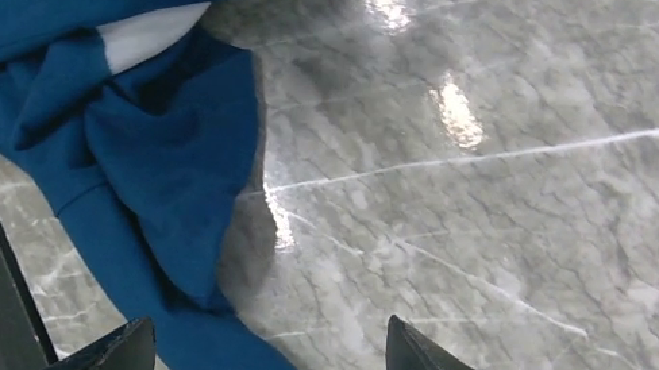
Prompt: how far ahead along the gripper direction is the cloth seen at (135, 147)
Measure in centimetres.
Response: 12.9 cm

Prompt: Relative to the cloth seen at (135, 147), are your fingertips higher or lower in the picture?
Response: Lower

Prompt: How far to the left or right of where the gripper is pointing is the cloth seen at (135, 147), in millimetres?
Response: Left 69 mm

